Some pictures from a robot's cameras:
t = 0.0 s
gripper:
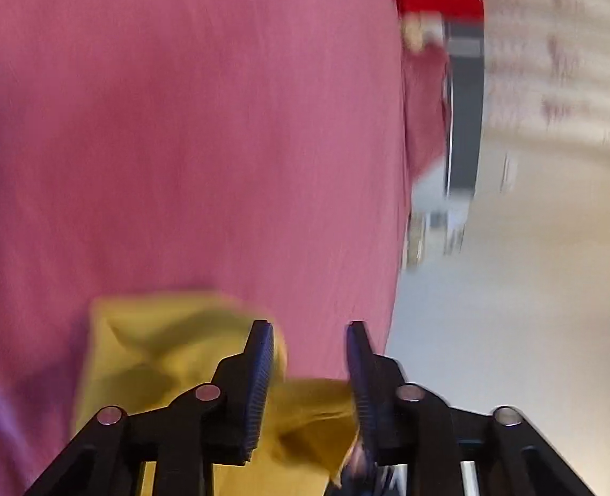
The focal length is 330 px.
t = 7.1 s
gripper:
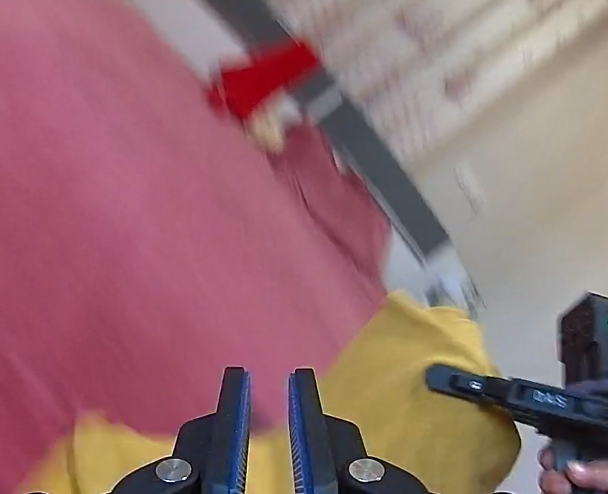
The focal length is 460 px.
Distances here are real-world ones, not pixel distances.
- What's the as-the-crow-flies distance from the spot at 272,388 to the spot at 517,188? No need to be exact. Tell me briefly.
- Straight line: 2.1 metres.
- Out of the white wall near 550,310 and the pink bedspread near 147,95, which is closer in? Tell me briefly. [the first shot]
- Looks like the pink bedspread.
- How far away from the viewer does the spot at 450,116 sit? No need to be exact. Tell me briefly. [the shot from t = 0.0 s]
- 1.6 metres or so.
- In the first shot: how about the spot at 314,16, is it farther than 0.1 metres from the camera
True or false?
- true
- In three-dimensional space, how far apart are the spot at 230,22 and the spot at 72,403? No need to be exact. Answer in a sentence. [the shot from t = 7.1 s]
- It comes to 1.7 metres.
